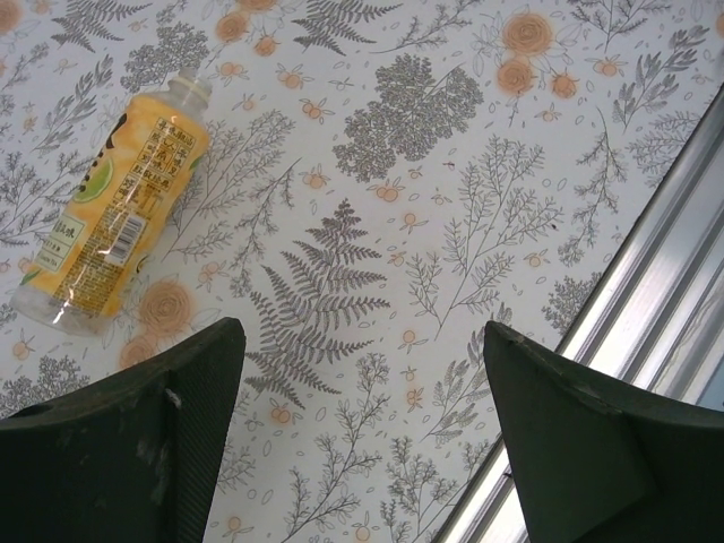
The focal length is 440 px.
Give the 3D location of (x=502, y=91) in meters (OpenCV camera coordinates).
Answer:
(0.117, -0.146, 0.354)

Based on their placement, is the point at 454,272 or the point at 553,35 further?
the point at 553,35

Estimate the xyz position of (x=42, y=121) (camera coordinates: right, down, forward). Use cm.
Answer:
(-28.0, -13.4, 38.9)

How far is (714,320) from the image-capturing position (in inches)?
11.96

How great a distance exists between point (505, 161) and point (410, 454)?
228 millimetres

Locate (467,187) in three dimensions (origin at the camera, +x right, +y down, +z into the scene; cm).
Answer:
(8.5, -6.5, 34.0)

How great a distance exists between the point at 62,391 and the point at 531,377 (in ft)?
1.181

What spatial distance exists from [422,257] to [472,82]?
6.01 inches

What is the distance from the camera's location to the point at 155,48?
39.4 cm

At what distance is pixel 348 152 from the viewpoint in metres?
0.355

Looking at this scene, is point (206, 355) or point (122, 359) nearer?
point (206, 355)

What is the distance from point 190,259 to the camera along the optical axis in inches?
13.73

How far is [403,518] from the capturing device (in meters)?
0.296

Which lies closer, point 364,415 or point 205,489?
point 205,489

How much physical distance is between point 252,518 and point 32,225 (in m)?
0.297

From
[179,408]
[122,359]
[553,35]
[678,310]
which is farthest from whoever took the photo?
[553,35]

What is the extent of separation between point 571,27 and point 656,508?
0.402m

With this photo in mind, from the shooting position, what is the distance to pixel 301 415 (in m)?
0.316

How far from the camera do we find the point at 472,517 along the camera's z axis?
292 mm

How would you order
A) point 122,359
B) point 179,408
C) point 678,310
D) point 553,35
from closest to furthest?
point 179,408 → point 678,310 → point 122,359 → point 553,35

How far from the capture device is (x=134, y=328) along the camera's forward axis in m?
0.341

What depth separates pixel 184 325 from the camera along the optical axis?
0.338 m

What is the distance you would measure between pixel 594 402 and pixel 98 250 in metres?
0.311
